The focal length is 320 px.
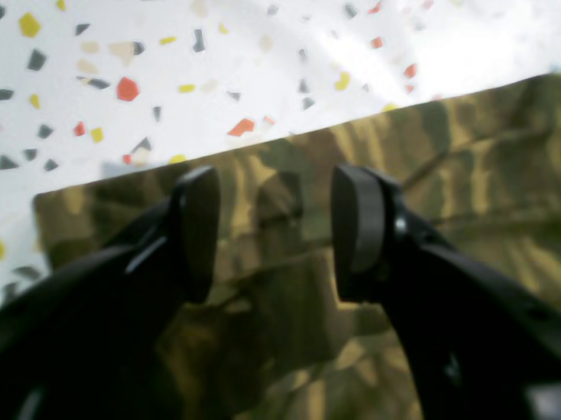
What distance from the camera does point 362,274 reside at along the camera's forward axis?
9.0 centimetres

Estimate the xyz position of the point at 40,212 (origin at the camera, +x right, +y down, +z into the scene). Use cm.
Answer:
(-12.1, 0.1, 16.0)

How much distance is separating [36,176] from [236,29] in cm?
13.4

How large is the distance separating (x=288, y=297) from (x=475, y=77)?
0.576 ft

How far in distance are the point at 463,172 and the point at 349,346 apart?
11.6 centimetres

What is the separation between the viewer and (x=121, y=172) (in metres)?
0.17

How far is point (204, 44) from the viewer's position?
0.596 feet

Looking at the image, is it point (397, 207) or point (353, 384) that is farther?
point (353, 384)

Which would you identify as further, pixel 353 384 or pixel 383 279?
pixel 353 384

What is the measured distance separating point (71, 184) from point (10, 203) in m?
0.03

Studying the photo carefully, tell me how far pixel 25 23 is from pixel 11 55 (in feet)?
0.07

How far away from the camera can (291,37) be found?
0.614ft

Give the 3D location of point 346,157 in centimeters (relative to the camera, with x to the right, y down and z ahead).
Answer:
(3.7, -2.9, 17.6)

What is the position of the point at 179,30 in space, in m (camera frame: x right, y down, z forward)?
(-0.057, -0.102, 0.181)

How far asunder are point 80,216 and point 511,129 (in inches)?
9.57

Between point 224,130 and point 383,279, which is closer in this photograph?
point 383,279

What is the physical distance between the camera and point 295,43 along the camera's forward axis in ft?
0.61

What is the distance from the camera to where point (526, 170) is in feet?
0.59

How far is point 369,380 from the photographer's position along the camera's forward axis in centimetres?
16.1

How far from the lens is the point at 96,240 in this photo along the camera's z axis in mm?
160

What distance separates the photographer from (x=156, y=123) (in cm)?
17.3
